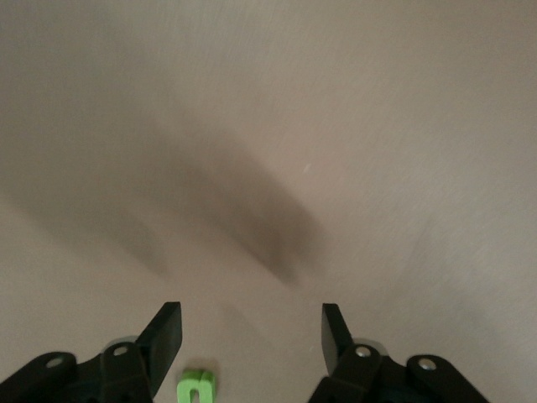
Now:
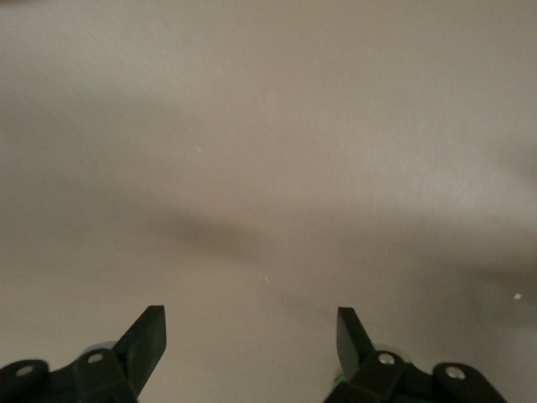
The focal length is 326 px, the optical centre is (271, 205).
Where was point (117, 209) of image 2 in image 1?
[169, 193]
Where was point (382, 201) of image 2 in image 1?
[492, 320]
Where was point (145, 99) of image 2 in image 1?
[269, 73]
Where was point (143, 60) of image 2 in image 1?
[290, 20]
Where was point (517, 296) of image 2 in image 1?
out of view
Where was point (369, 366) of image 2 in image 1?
on the gripper
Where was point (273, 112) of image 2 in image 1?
[421, 162]
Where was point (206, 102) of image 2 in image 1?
[345, 113]
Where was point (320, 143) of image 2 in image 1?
[459, 223]
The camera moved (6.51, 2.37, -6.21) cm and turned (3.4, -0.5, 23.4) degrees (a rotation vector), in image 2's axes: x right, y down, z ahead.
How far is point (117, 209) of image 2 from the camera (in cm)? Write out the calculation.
Match in image 1: (169, 193)
Lens distortion: small
Corrected for the turn = (169, 193) rotated by (-3.4, 0.5, -23.4) degrees = (179, 253)
Parallax in x = 179 - 117 = 62 px
Pixels from centre = 179 - 271 = -92 px
Depth = (focal length * move right - pixels from centre * move ahead) / parallax = (326 * 6.51 - (-92) * (-6.21)) / 62 = (2122.26 - 571.32) / 62 = 1550.94 / 62 = 25.0 cm
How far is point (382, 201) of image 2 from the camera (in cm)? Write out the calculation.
Match in image 1: (492, 320)
Lens distortion: small
Corrected for the turn = (492, 320) rotated by (-3.4, 0.5, -23.4) degrees = (531, 242)
Parallax in x = 531 - 382 = 149 px
Pixels from centre = 531 - 271 = 260 px
Depth = (focal length * move right - pixels from centre * move ahead) / parallax = (326 * 6.51 - 260 * (-6.21)) / 149 = (2122.26 - (-1614.6)) / 149 = 3736.86 / 149 = 25.1 cm
